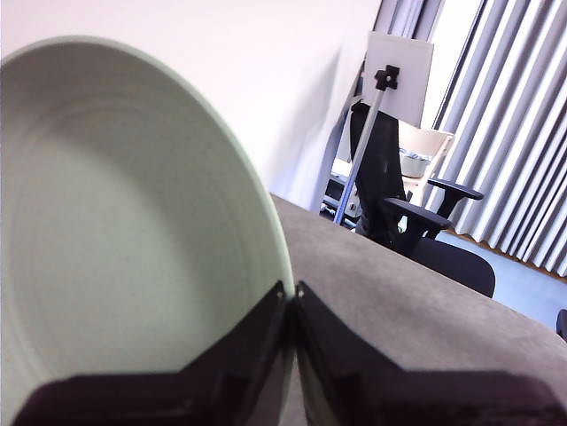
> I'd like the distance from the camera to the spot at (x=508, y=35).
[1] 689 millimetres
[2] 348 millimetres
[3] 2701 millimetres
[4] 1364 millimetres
[3] 2701 millimetres
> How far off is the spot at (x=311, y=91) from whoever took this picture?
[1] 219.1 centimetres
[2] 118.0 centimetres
[2] 118.0 centimetres
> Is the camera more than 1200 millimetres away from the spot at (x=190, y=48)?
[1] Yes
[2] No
[2] No
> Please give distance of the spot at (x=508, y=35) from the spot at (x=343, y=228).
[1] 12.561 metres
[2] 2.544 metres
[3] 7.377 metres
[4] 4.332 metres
[2] 2.544 metres
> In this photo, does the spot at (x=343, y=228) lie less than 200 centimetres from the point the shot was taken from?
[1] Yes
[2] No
[1] Yes
